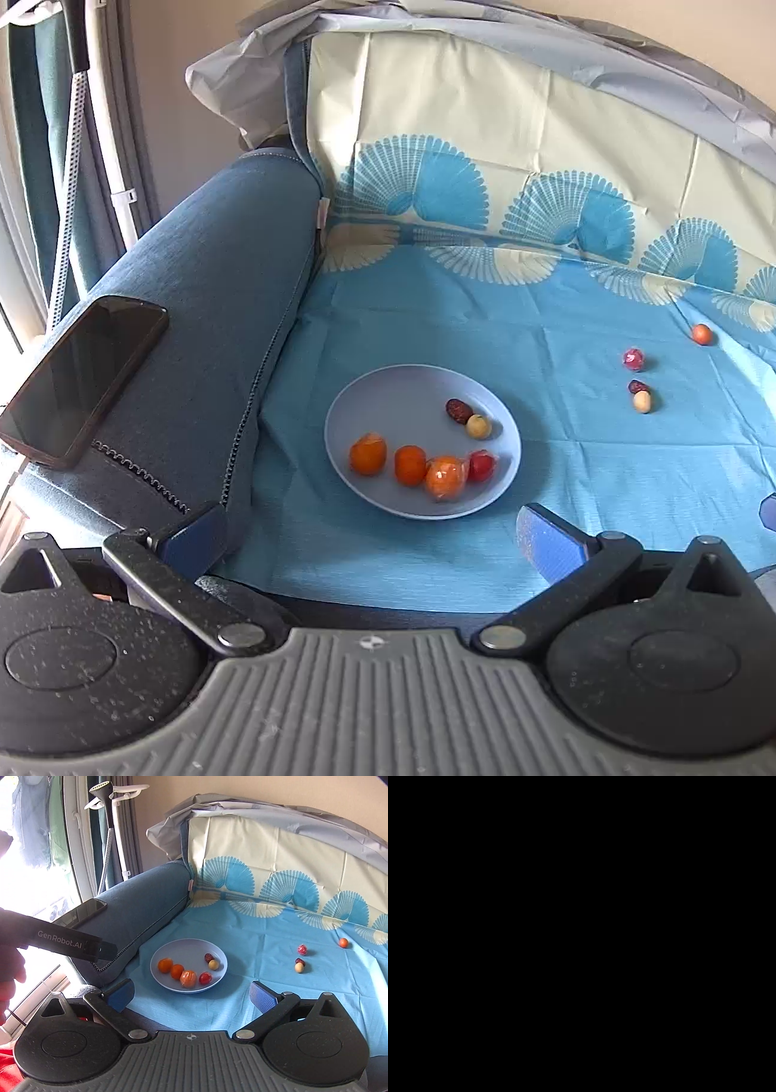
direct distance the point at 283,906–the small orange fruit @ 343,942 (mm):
304
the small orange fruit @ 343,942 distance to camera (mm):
480
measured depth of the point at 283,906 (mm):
697
